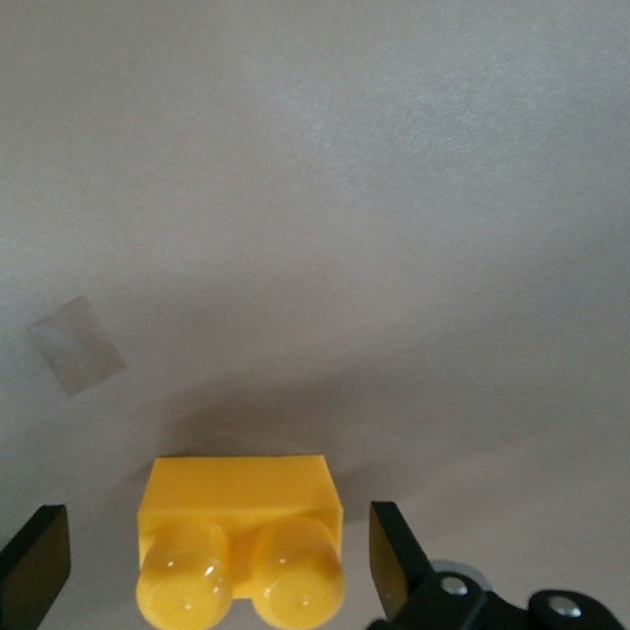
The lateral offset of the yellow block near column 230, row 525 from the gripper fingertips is 0.3cm right.
